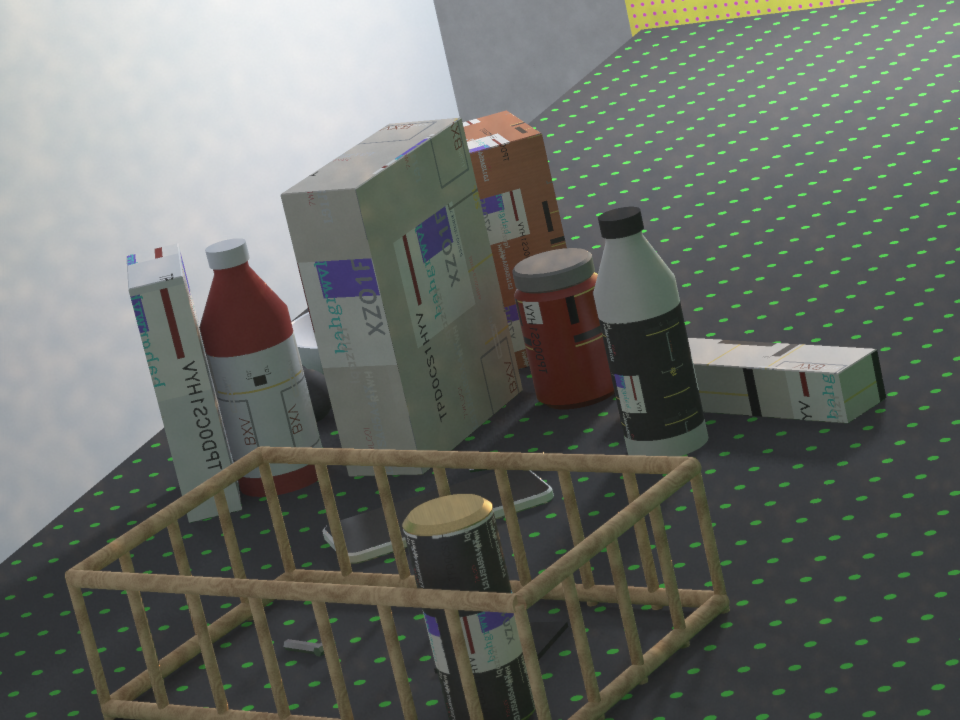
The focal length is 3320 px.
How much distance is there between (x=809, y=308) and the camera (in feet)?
8.383

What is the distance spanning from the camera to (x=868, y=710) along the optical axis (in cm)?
185.0

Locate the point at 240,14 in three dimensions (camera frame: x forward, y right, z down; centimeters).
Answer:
(330.0, -23.8, -34.4)

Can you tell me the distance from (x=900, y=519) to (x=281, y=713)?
1.376 feet

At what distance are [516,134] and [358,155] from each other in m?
0.175

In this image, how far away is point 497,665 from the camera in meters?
1.914

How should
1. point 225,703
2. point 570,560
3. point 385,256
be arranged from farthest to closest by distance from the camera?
point 385,256 > point 225,703 > point 570,560

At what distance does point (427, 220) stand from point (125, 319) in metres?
0.720

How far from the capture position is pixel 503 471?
6.835ft

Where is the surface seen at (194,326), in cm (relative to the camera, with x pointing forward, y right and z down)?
(235.3, -20.3, -2.4)

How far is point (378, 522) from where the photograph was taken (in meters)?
2.286

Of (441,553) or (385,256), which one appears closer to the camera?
(441,553)

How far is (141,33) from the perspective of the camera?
312.2 centimetres

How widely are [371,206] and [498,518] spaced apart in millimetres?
244

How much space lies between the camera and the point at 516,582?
6.930ft

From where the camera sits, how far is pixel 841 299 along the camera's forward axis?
2.559 m

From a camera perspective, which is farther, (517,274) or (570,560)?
(517,274)
